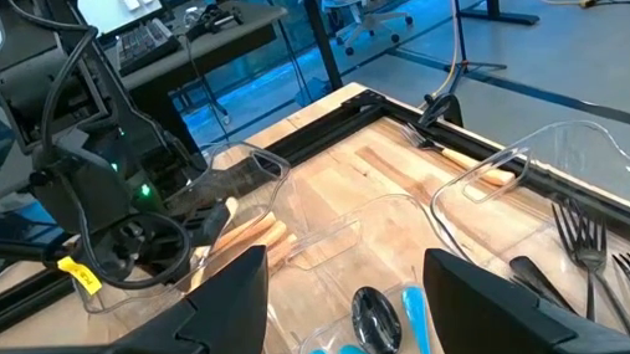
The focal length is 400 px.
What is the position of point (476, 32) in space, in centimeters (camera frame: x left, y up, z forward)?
(-121.3, 108.0, 303.7)

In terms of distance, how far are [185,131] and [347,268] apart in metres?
0.679

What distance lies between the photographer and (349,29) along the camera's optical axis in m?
3.596

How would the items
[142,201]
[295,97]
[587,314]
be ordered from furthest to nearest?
[295,97] > [142,201] > [587,314]

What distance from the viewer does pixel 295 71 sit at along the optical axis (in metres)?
3.498

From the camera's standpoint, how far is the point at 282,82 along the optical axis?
3.437 metres

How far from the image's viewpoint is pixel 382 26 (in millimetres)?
3646

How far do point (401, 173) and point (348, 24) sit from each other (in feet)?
11.027

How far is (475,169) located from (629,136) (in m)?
1.662

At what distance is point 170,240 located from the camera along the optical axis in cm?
39.2

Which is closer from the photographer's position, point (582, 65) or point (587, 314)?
point (587, 314)

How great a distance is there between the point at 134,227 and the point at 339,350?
22.1 cm

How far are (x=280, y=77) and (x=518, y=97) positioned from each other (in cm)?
199.3

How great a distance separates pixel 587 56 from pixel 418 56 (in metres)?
1.106

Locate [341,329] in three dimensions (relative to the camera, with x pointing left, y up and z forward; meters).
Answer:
(-0.026, -0.150, 0.389)

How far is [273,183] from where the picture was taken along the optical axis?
62.8 cm

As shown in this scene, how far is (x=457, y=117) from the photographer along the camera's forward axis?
0.625 meters

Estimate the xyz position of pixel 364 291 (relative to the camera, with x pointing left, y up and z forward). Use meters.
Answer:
(-0.047, -0.108, 0.375)

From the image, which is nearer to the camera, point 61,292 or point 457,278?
point 457,278

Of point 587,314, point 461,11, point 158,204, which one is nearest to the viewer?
point 587,314

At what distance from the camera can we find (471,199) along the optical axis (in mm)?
470

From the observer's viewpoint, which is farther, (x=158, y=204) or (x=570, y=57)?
(x=570, y=57)

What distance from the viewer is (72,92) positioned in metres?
0.355
